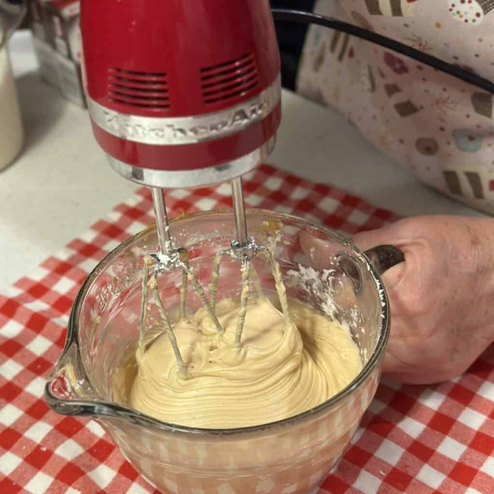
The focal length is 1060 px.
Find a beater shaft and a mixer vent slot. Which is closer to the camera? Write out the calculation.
Beater shaft: at (240, 211), depth ≈ 62.5 cm
Mixer vent slot: at (139, 89), depth ≈ 54.5 cm
Depths: 54.5 < 62.5
Closer to the camera: mixer vent slot
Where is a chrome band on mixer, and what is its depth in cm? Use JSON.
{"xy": [186, 124], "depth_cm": 54.6}
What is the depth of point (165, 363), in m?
0.70
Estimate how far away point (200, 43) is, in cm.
53.7
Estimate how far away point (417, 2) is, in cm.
77.8
